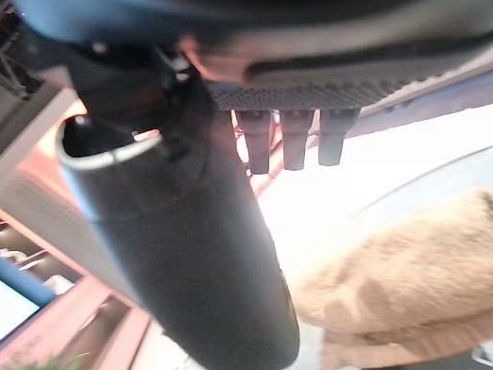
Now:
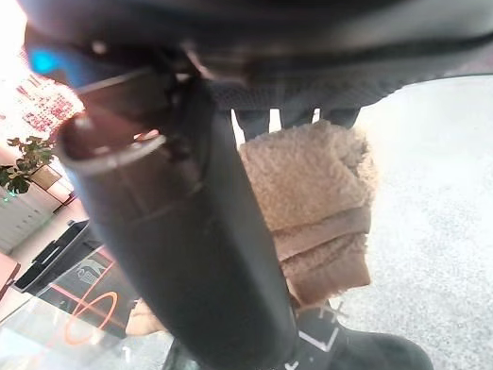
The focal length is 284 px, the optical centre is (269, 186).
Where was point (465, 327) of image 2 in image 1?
out of view
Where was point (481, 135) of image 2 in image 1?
out of view
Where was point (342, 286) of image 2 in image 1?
out of view
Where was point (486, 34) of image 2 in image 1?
on the gripper
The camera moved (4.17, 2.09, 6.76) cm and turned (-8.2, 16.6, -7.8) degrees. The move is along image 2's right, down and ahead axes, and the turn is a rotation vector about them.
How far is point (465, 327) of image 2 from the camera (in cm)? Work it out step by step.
In image 1: out of view, so can't triangulate
Depth: about 39.4 cm
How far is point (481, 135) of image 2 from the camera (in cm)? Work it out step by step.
In image 1: out of view, so can't triangulate
Depth: about 66.2 cm
